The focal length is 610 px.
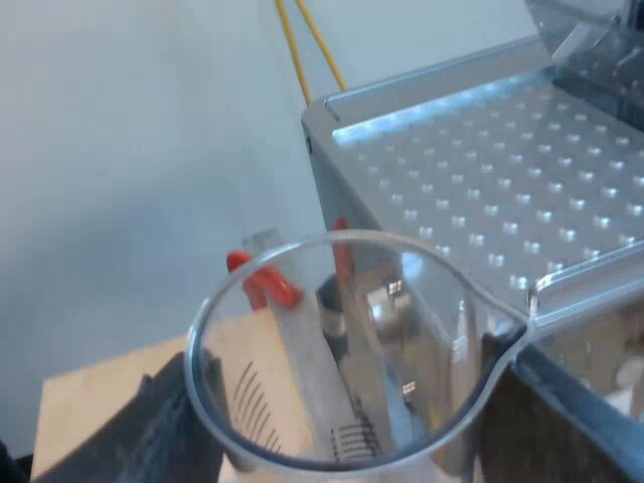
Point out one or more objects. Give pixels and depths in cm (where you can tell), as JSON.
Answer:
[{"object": "measuring glass", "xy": [352, 352]}, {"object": "bean hopper", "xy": [594, 40], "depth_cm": 35.4}]

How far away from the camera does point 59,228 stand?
45.79 inches

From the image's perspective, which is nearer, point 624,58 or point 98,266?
point 624,58

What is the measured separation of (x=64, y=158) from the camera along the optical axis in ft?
3.60

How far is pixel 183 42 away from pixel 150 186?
0.28m

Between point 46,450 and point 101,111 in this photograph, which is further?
point 101,111

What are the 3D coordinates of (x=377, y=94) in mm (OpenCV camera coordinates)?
(32, -111, 415)

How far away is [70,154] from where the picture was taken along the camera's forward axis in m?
1.09

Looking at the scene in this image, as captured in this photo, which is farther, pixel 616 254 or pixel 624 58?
pixel 624 58

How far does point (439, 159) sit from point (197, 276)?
3.362 feet

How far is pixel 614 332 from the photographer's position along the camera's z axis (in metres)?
0.26

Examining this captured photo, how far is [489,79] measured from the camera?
39.3 cm

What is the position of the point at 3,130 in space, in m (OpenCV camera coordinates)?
(-0.553, -0.215, 1.043)

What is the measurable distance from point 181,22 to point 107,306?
60.2cm

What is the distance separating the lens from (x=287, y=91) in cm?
114.4

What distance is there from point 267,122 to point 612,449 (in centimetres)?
114.1

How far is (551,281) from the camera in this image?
24.5 cm

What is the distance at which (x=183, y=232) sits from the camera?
48.91 inches
